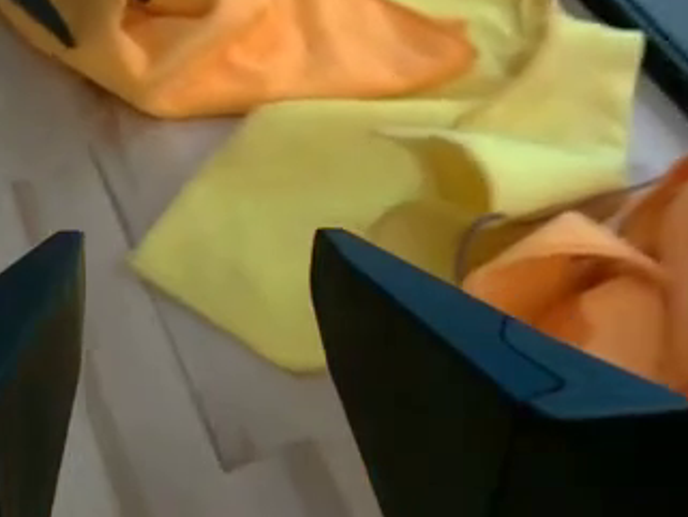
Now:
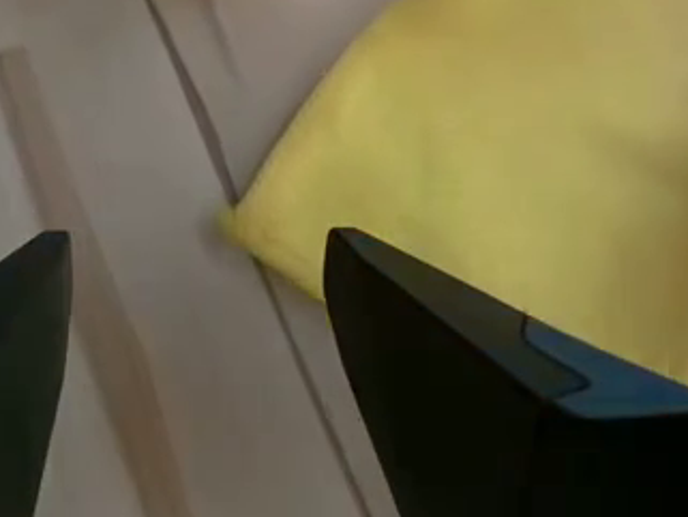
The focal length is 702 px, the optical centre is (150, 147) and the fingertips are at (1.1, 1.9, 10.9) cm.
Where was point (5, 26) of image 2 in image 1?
[18, 170]
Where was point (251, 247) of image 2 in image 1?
[141, 274]
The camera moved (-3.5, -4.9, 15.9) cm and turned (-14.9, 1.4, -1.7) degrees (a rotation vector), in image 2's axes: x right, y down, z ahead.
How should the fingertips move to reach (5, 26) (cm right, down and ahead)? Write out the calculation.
Same point in image 1: (18, 170)
Lens distortion: small
Without the rotation = (18, 170) rotated by (14.9, -1.4, 1.7) degrees = (-2, -20)
Disparity in y = -20 - 26 = -46 px
Pixels from centre = -20 - 147 = -167 px
Depth = (focal length * move down - pixels from centre * move ahead) / disparity = (702 * (-4.9) - (-167) * 15.9) / (-46) = (-3439.8 - (-2655.3)) / (-46) = -784.5 / (-46) = 17.1 cm
Right of the camera = (x - centre x) * depth / focal length = (5 - 150) * 17.1 / 702 = -3.5 cm
Down from the camera = (y - centre y) * depth / focal length = (26 - 147) * 17.1 / 702 = -2.9 cm
From the fingertips = (right, down, depth) - fingertips = (-3.5, -2.9, 17.1) - (1.1, 1.9, 10.9) = (-4.6, -4.8, 6.2) cm
Is that point where the fingertips would close? no
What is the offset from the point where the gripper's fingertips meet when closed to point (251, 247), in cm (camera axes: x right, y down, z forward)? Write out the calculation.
Same point in image 1: (141, 274)
Lens distortion: small
Without the rotation = (141, 274) rotated by (14.9, -1.4, 1.7) degrees = (123, 89)
Disparity in y = 89 - 247 = -158 px
Pixels from centre = 89 - 147 = -58 px
Depth = (focal length * move down - pixels from centre * move ahead) / disparity = (702 * (-4.9) - (-58) * 15.9) / (-158) = (-3439.8 - (-922.2)) / (-158) = -2517.6 / (-158) = 15.9 cm
Right of the camera = (x - centre x) * depth / focal length = (251 - 150) * 15.9 / 702 = 2.3 cm
Down from the camera = (y - centre y) * depth / focal length = (247 - 147) * 15.9 / 702 = 2.3 cm
From the fingertips = (right, down, depth) - fingertips = (2.3, 2.3, 15.9) - (1.1, 1.9, 10.9) = (1.2, 0.4, 5.0) cm
Is that point where the fingertips would close? no
